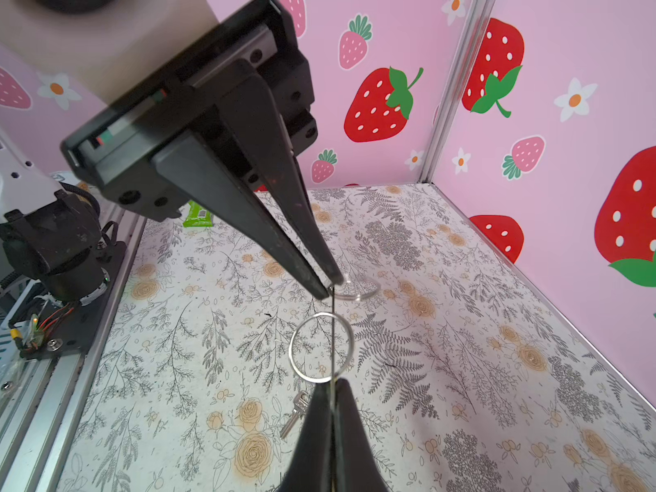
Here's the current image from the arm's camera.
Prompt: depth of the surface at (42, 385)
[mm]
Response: 336 mm

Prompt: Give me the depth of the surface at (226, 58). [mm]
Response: 109 mm

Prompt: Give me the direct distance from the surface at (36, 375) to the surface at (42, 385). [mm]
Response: 15 mm

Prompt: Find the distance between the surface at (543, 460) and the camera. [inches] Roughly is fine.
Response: 13 in

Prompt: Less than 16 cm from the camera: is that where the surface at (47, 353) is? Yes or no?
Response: No

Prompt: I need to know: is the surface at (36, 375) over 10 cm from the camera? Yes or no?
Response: Yes

